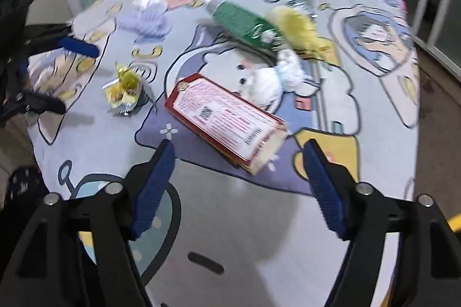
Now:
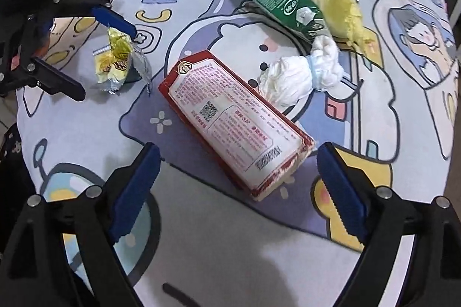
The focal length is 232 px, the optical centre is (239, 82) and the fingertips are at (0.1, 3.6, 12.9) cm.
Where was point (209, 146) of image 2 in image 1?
[210, 138]
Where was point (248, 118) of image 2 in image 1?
[235, 113]
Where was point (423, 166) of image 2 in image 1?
[386, 136]
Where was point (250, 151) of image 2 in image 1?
[239, 133]
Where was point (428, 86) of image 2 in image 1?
[383, 73]
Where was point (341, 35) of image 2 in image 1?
[300, 46]
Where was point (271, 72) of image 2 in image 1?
[248, 83]
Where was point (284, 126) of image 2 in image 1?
[262, 115]
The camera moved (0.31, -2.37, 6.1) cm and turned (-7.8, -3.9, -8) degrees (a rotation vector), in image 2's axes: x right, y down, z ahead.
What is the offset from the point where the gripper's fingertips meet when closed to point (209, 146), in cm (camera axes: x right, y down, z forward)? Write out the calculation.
Match in image 1: (210, 138)
Lens distortion: small
Without the rotation = (210, 138) rotated by (7.8, 3.9, 8) degrees = (221, 102)
Parallax in y = 102 - 146 = -44 px
Pixels from centre = 102 - 82 = 20 px
Depth = (focal length * move down - pixels from centre * move ahead) / parallax = (232 * (-2.37) - 20 * 6.1) / (-44) = (-549.84 - 122) / (-44) = -671.84 / (-44) = 15.3 cm
Right of the camera: about -2.0 cm
Down from the camera: about 4.4 cm
From the fingertips = (right, down, depth) - fingertips = (-2.0, 4.4, 15.3) - (0.1, 3.6, 12.9) = (-2.1, 0.8, 2.4) cm
Between the fingers? no
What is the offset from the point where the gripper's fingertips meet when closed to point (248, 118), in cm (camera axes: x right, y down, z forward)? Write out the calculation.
Match in image 1: (235, 113)
Lens distortion: small
Without the rotation = (235, 113) rotated by (7.8, 3.9, 8) degrees = (249, 82)
Parallax in y = 82 - 118 = -36 px
Pixels from centre = 82 - 82 = 0 px
Depth = (focal length * move down - pixels from centre * move ahead) / parallax = (232 * (-2.37) - 0 * 6.1) / (-36) = (-549.84 - 0) / (-36) = -549.84 / (-36) = 15.3 cm
Right of the camera = (x - centre x) * depth / focal length = (248 - 239) * 15.3 / 232 = 0.6 cm
Down from the camera = (y - centre y) * depth / focal length = (118 - 82) * 15.3 / 232 = 2.4 cm
From the fingertips = (right, down, depth) - fingertips = (0.6, 2.4, 15.3) - (0.1, 3.6, 12.9) = (0.5, -1.2, 2.4) cm
Between the fingers? no
